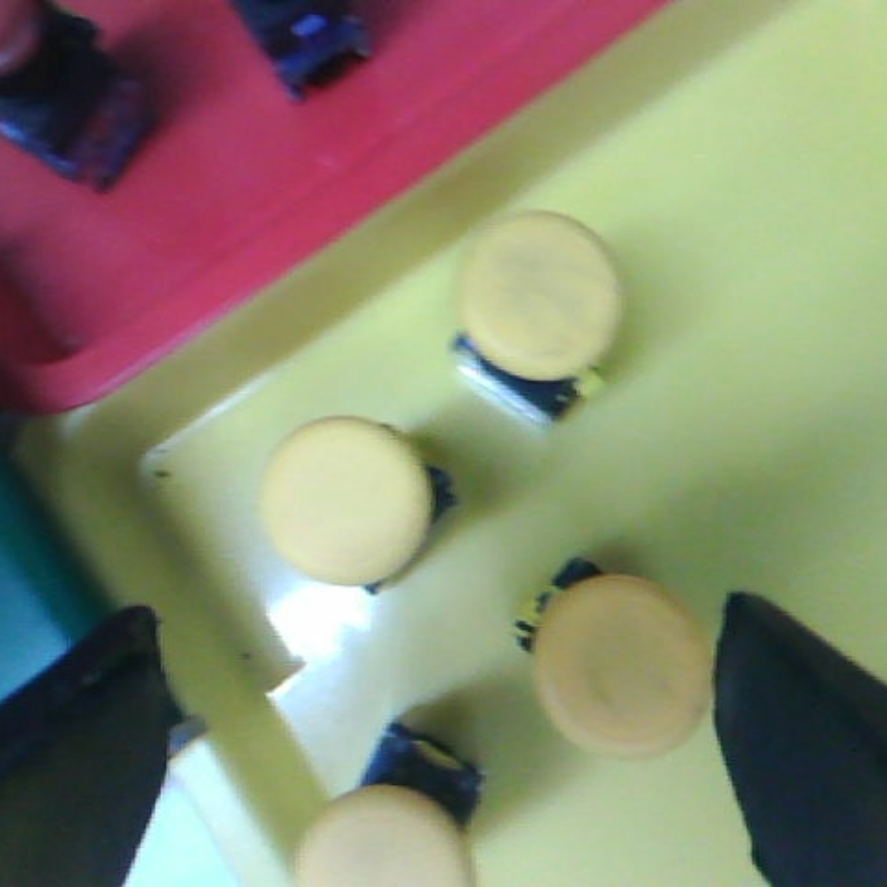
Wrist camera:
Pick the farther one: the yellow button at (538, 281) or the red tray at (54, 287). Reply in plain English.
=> The red tray is the farther one.
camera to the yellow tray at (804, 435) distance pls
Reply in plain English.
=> 0.271 metres, roughly.
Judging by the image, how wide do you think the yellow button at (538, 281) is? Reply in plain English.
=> About 0.037 metres.
